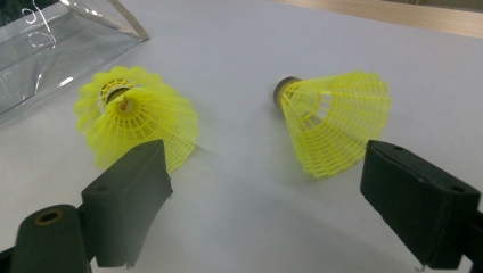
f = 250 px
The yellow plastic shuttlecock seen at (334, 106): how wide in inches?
Around 2.3 inches
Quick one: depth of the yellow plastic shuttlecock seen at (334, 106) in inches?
Around 6.6 inches
